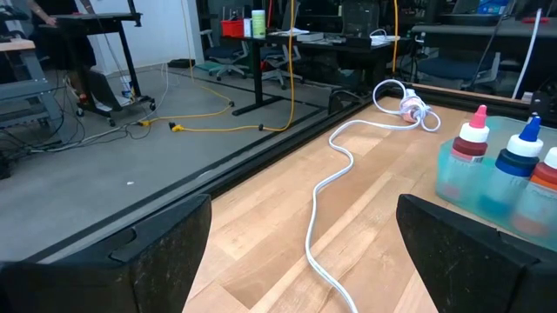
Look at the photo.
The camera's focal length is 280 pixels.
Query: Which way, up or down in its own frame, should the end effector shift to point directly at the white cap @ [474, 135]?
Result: Down
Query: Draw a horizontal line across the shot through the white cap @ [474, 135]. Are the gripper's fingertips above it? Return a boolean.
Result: False
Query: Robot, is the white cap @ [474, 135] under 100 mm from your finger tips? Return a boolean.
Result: False
